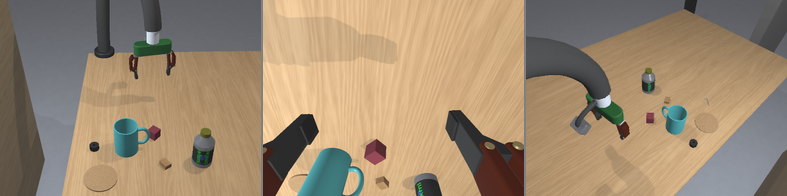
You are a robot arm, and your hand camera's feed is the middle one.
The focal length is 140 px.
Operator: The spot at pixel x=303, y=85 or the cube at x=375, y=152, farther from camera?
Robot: The cube at x=375, y=152
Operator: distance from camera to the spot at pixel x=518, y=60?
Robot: 8.4 inches
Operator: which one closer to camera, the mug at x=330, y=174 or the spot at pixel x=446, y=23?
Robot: The spot at pixel x=446, y=23
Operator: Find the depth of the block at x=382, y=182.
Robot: 13.6 inches
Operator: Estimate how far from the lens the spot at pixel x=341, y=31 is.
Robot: 7.5 inches
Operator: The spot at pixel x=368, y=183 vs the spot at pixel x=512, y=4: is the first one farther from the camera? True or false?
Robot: True
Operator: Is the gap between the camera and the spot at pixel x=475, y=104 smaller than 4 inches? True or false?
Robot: False
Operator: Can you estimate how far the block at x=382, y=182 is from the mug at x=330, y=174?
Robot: 5.7 inches
